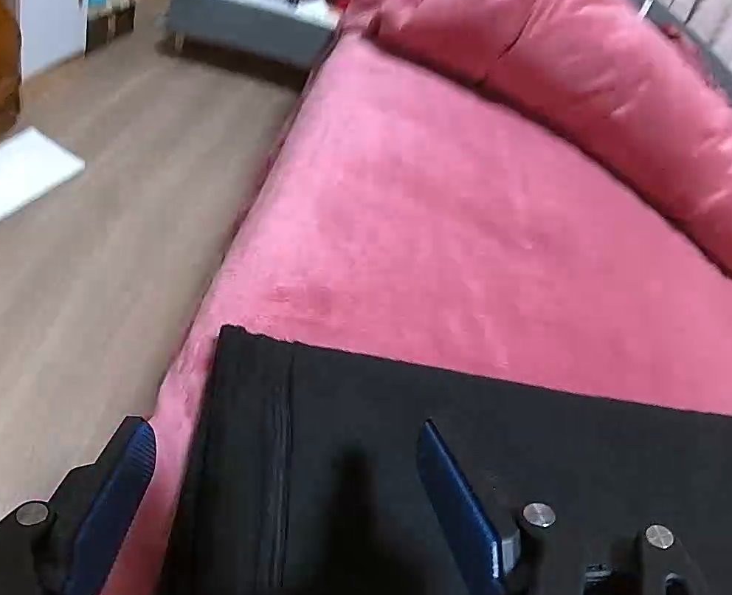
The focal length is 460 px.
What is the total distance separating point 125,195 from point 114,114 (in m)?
0.341

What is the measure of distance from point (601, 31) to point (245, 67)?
127.6cm

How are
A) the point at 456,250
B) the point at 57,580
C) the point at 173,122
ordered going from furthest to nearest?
the point at 173,122 → the point at 456,250 → the point at 57,580

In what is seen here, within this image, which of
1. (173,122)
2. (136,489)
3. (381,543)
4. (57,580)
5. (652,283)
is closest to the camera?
(57,580)

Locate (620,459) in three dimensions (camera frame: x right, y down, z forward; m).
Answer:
(0.130, 0.078, 0.190)

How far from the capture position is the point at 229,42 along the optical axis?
1188 millimetres

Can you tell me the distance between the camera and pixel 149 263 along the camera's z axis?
0.734 m

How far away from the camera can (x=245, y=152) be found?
1.037 metres

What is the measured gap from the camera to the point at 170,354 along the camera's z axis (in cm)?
64.8

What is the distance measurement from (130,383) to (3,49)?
81.7cm

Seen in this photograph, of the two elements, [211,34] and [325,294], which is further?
[211,34]

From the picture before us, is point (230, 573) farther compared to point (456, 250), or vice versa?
point (456, 250)

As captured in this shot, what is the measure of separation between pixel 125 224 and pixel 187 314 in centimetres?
24.4

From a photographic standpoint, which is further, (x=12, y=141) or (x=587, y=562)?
(x=12, y=141)

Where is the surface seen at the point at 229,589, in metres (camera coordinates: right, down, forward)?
(-0.037, 0.086, 0.109)

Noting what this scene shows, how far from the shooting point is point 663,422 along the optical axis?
21.7cm

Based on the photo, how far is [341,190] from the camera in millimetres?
264

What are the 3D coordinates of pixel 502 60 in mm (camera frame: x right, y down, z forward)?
(153, -245, 418)

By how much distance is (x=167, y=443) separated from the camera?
14.8 cm

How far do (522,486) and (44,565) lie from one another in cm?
16.6

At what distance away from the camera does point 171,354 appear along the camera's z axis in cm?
64.8

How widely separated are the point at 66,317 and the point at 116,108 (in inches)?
26.78

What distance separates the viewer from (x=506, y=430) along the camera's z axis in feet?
0.593
